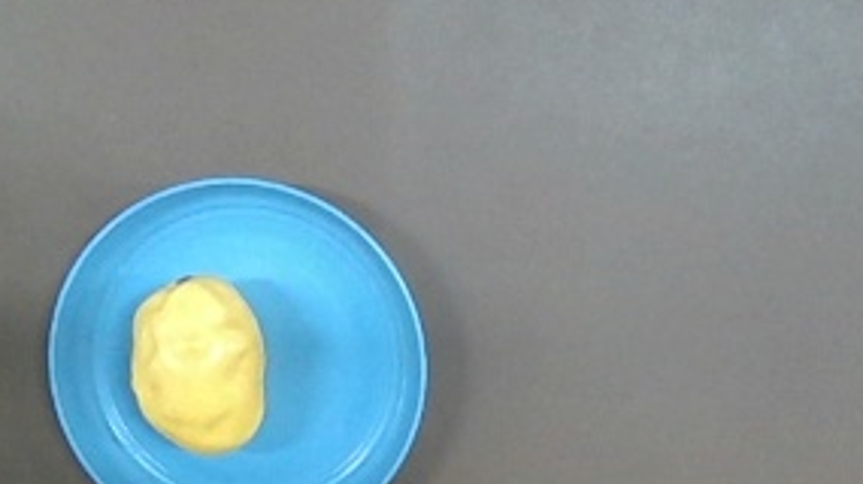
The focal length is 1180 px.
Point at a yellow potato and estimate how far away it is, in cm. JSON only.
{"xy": [195, 334], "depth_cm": 57.6}
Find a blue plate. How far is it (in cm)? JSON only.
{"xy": [334, 307], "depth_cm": 62.0}
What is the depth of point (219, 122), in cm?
61.1
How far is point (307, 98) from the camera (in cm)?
60.9
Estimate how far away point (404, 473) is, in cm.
64.4
